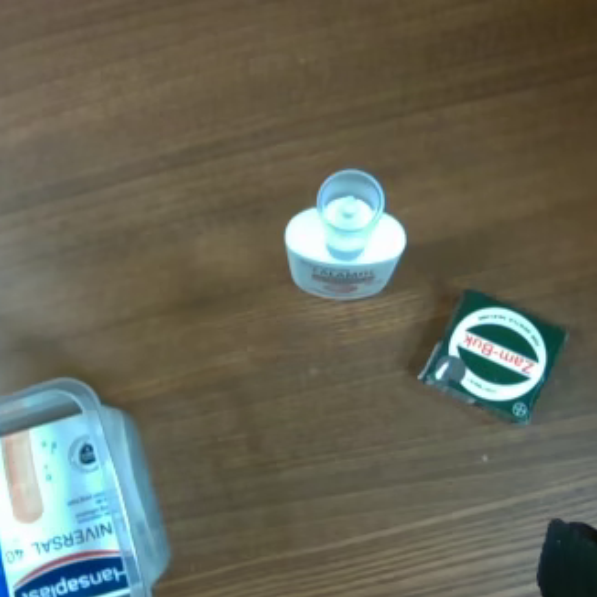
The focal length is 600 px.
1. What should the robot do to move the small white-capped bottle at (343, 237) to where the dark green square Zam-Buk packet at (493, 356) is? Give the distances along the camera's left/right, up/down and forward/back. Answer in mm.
99 to the right, 61 down, 71 forward
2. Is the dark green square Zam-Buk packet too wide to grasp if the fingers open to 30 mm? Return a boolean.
true
